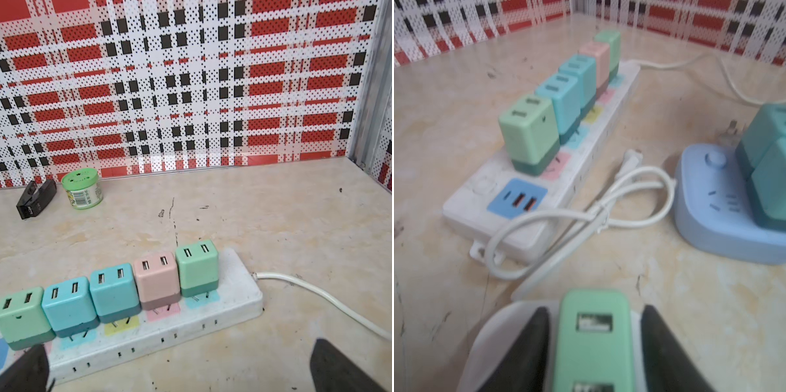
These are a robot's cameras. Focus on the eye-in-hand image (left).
Query: lateral offset of the white power strip @ 235,301 from the end effector's fingertips. No need to be exact. Tell me briefly.
Result: About 6cm to the right.
Query: Going 30cm along the direction the fingers point: short of the white power strip @ 235,301 still? Return a boolean.
Result: False
